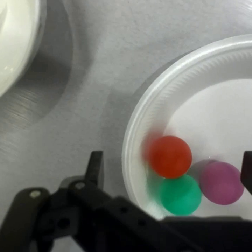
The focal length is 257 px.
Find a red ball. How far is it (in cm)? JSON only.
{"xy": [170, 157], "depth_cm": 22.5}
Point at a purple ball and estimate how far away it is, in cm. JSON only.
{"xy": [222, 182], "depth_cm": 22.6}
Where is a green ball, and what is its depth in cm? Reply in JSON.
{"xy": [180, 195], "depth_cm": 22.8}
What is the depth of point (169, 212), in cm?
23.8
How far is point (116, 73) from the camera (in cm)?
24.8
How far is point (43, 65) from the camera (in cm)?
25.3
